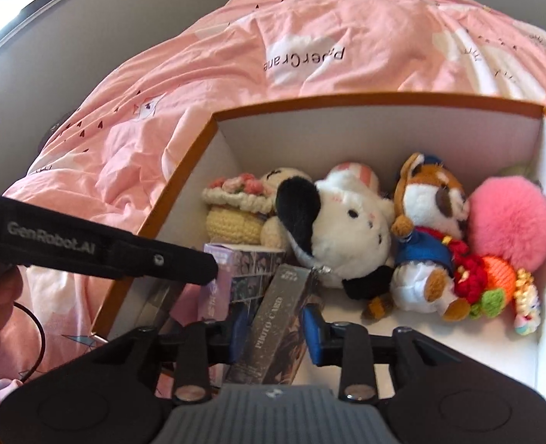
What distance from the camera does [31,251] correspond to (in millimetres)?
69

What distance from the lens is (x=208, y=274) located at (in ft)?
0.514

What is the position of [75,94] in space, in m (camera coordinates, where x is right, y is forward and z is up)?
(-0.940, 1.046, 0.627)

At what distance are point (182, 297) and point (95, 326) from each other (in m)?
0.063

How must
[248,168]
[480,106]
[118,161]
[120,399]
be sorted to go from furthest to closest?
[118,161], [248,168], [480,106], [120,399]

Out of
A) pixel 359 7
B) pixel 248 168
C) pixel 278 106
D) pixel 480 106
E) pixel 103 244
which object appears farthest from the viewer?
pixel 359 7

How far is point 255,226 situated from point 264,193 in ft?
0.091

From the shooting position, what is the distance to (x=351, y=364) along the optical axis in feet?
0.225

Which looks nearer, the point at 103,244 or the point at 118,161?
the point at 103,244

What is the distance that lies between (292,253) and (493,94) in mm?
399

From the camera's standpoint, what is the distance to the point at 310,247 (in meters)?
0.193

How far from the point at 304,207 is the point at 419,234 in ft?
0.274

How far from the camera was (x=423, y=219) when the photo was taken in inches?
7.26

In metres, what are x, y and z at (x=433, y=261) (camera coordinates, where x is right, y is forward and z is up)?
(0.108, 0.172, -0.025)

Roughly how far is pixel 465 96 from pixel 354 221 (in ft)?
0.433

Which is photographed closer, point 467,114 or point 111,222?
point 467,114

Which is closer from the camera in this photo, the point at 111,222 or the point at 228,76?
the point at 111,222

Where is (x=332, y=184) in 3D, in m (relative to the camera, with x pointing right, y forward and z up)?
(0.043, 0.208, 0.027)

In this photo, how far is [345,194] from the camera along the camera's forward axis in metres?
0.201

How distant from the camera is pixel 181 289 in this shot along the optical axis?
0.190 meters

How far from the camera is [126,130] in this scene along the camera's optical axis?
41.2 centimetres

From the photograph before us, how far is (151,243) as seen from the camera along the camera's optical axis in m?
0.123

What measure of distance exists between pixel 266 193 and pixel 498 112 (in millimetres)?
204
